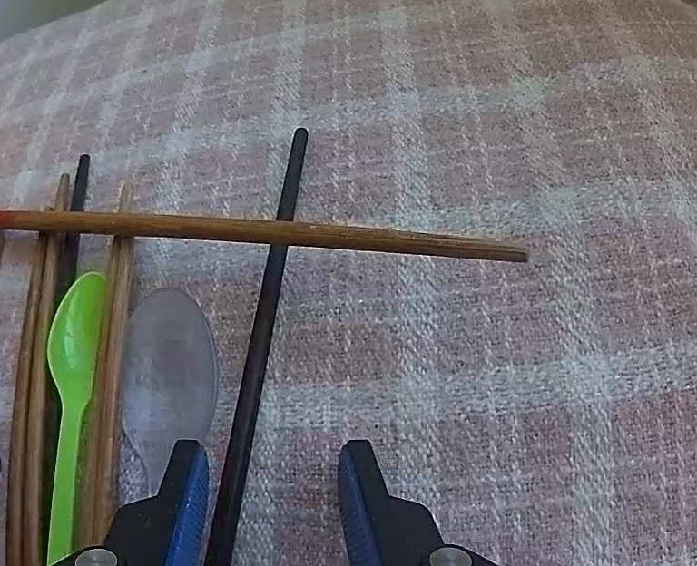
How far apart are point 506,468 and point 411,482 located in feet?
0.073

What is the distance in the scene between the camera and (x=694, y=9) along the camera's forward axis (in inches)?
6.71

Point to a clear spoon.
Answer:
(171, 364)

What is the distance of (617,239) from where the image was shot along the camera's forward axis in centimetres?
13.5

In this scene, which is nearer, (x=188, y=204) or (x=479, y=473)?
(x=479, y=473)

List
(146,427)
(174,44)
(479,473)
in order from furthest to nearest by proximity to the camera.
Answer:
1. (174,44)
2. (146,427)
3. (479,473)

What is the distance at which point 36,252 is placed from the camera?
7.15 inches

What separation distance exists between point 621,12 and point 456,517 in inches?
7.05

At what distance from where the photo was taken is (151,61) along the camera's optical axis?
22.1 centimetres

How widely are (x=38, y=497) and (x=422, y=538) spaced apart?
0.116 m

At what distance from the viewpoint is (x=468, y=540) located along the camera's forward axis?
0.113m

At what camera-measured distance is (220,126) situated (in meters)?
0.190

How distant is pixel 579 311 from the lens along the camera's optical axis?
0.430 ft

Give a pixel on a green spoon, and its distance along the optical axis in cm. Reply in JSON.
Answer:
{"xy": [72, 364], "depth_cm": 15.0}

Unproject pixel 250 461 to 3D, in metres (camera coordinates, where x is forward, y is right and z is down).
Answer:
(0.133, -0.024, 0.045)

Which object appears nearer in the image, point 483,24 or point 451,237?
point 451,237

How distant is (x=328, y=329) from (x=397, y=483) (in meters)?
0.044

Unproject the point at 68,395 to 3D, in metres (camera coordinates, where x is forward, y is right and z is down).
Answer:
(0.145, -0.081, 0.033)

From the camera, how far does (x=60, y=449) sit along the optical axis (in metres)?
0.136
